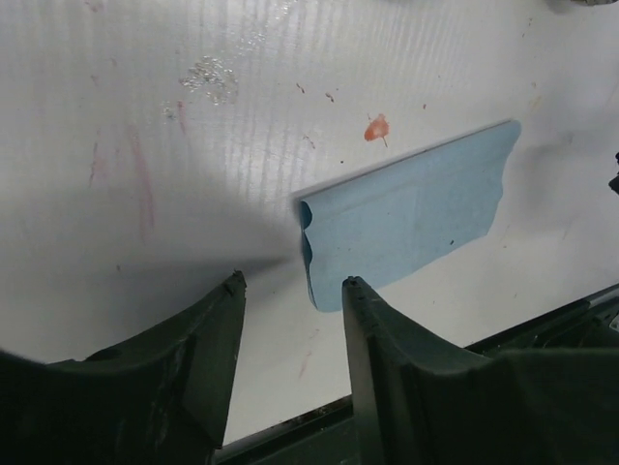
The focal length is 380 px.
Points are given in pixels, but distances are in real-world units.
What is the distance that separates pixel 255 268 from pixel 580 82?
0.228 metres

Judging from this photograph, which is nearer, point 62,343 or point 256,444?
point 62,343

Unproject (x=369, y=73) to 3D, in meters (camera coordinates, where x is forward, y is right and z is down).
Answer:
(0.146, 0.022, -0.063)

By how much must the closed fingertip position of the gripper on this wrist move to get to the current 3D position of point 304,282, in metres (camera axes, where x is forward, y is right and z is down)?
(0.023, 0.003, 0.002)

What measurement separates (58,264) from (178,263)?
0.036 metres

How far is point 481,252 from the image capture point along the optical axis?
0.806ft

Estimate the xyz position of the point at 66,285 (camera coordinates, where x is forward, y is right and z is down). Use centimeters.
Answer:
(11.7, -7.7, 1.5)

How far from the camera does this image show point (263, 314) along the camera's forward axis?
16.6cm

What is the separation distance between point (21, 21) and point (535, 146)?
250mm

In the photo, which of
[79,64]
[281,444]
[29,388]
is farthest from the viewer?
[281,444]

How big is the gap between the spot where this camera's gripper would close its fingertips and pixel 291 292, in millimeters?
21

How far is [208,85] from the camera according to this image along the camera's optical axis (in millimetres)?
116

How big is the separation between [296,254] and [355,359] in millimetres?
57

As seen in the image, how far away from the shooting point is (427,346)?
7.9 centimetres

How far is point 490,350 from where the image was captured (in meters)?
0.326

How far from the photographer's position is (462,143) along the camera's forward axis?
0.626 ft

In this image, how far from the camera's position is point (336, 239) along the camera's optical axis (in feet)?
0.559

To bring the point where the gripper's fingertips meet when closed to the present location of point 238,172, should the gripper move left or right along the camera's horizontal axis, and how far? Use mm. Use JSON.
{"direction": "left", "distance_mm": 20}

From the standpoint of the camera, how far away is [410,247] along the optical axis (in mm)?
203

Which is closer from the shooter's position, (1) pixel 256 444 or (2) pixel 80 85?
(2) pixel 80 85

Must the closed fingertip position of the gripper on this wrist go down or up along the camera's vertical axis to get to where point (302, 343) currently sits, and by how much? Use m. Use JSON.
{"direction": "down", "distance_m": 0.034}

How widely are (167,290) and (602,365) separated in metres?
0.130

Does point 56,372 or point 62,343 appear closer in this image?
point 56,372

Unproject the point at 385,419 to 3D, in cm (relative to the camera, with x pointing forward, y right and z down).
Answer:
(7.5, 1.5, 3.7)

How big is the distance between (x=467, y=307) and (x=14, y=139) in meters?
0.264

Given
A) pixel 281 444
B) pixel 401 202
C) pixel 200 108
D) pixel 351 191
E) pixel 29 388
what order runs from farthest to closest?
pixel 281 444 → pixel 401 202 → pixel 351 191 → pixel 200 108 → pixel 29 388

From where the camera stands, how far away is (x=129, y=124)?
0.109 m
